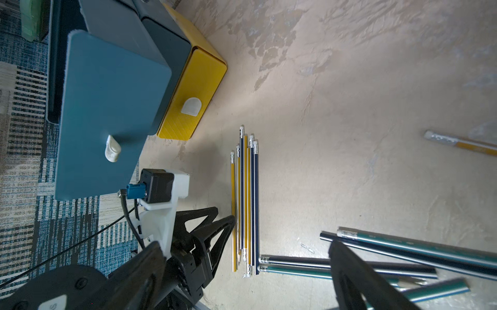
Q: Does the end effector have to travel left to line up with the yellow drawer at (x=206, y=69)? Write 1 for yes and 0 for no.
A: 1
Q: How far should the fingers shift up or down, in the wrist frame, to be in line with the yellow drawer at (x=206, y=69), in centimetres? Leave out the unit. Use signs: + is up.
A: 7.4
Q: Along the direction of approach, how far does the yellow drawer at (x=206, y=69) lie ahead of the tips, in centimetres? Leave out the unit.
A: 27.4
